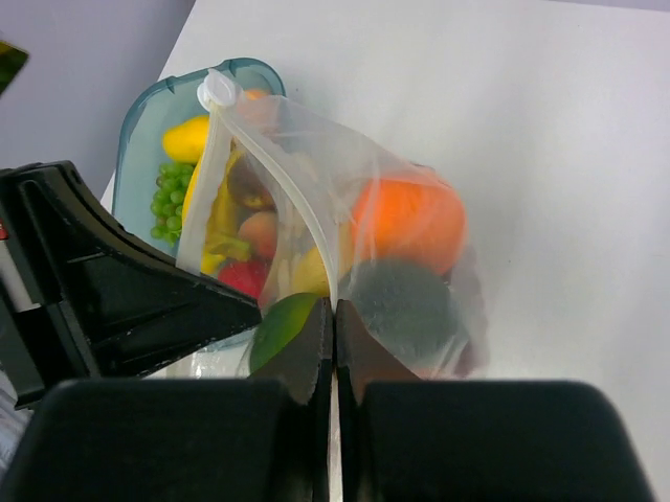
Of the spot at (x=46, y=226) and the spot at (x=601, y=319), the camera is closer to the spot at (x=46, y=226).
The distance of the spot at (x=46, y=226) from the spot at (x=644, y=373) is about 48.7 centimetres.
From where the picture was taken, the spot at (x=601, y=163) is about 44.0 centimetres away.
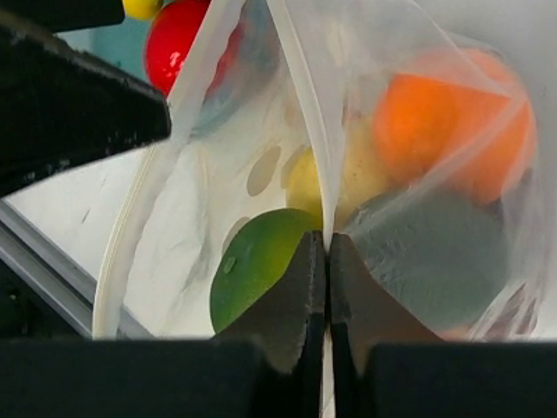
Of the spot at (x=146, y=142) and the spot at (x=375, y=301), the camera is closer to the spot at (x=375, y=301).
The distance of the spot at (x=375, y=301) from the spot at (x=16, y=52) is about 8.8 centimetres.
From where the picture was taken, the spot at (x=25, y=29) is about 11.8 centimetres away.
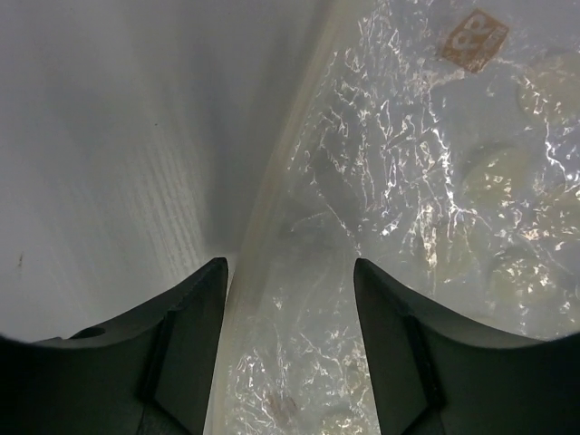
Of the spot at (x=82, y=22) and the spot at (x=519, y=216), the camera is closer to the spot at (x=82, y=22).
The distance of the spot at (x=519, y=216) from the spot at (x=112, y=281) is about 19.3 centimetres.
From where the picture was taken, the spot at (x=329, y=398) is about 20.0 centimetres away.
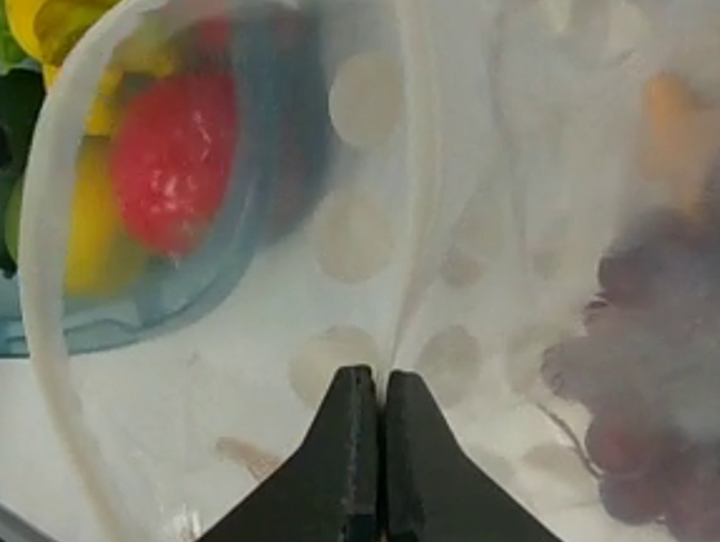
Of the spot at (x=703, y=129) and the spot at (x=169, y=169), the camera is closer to the spot at (x=703, y=129).
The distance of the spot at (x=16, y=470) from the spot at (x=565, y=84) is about 37.6 centimetres.
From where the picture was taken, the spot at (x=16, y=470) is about 56.0 centimetres away.
